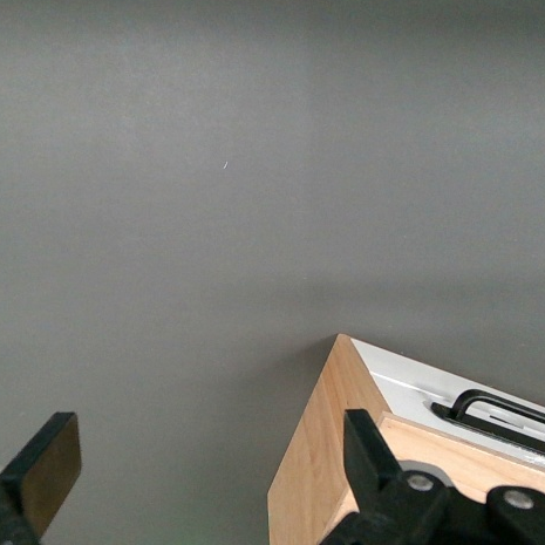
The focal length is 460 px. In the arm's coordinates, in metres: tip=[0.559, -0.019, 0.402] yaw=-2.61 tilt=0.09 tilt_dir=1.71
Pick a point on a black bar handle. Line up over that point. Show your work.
Black bar handle: pixel (457, 410)
Going straight down, the gripper lands at: (244, 262)
Error right in the image ≈ 0.206 m
Error up in the image ≈ -0.122 m
Image right, in the arm's axes = (cos(yaw), sin(yaw)) = (cos(-2.61), sin(-2.61)) = (-0.862, -0.507)
Image up, in the arm's axes = (-sin(yaw), cos(yaw)) = (0.507, -0.862)
Move = error right × image right + error up × image up = 0.206 × (-0.862, -0.507) + (-0.122) × (0.507, -0.862) = (-0.239, 0.001) m
New position = tip + move = (0.559, -0.019) + (-0.239, 0.001) = (0.320, -0.018) m
Distance to move = √((-0.239)² + 0.001²) = 0.239 m
Lined up already (within 0.02 m)? 0.239 ≥ 0.02, so no
